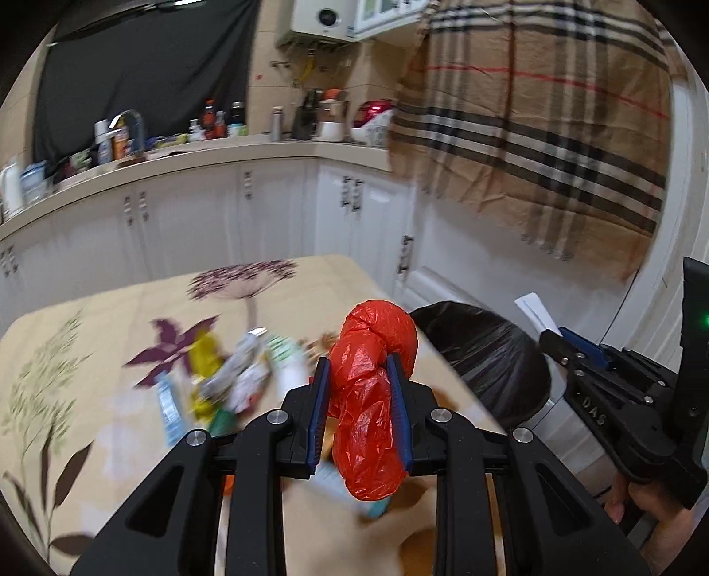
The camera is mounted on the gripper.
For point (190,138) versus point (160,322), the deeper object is point (190,138).
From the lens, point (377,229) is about 0.85 metres away.
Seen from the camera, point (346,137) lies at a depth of 1.20 metres.
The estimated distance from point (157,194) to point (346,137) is 0.92 metres.
